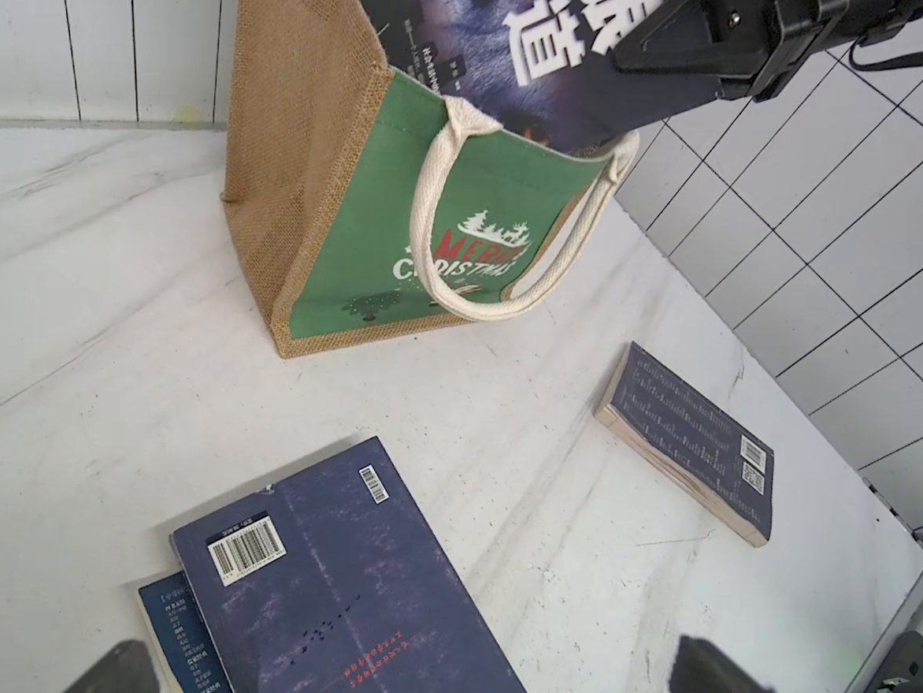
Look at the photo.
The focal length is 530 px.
Along the approach vector, what's the offset from the TCP to the navy book near column 179, row 635? Answer in a sentence. The forward distance from the fingertips along the approach axis to the navy book near column 179, row 635 is 0.129 metres.
How would you describe where the bag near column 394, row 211 is, relative to the fingers, on all three gripper axes? Answer in a sentence. The three-part move needed to put the fingertips on the bag is 0.005 metres left, 0.014 metres up and 0.289 metres forward.
To grab the navy book near column 179, row 635, do I steer left or right? Answer in a sentence. For alignment with the navy book near column 179, row 635, the direction of travel is left.
